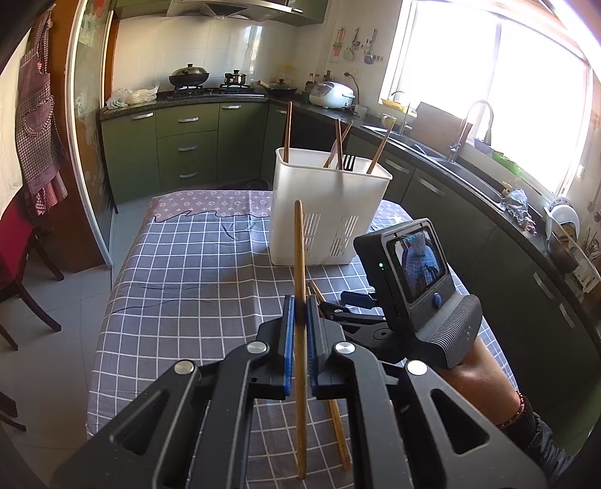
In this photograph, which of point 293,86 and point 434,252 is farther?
point 293,86

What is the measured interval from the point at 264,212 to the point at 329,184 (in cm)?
20.6

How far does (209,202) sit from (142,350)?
1.026 feet

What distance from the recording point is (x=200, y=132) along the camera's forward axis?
1.42 m

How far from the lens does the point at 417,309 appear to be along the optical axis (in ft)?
0.47

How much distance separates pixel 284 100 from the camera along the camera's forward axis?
1.44 m

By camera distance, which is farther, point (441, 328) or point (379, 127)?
point (379, 127)

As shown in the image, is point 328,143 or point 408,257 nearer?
point 408,257

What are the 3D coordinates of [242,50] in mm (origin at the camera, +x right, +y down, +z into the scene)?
(-515, -1784, 1497)

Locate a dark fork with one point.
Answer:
(348, 161)

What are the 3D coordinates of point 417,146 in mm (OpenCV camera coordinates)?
(630, -531, 1026)

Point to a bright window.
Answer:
(488, 94)

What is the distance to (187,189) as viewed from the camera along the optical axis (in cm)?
166.1

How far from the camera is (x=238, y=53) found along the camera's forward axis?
1500 millimetres

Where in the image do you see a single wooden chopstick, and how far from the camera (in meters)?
(299, 263), 0.129 meters

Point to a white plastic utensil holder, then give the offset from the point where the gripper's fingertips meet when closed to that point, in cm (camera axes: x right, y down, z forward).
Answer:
(331, 210), offset (4.0, -7.9, 15.1)

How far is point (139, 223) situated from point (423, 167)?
5.698 feet

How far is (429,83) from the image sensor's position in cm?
108.8

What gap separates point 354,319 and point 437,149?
1328 millimetres

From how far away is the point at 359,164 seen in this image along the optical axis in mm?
307

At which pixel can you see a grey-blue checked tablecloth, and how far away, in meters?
[180,271], 0.296 meters

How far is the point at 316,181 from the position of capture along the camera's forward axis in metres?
0.25
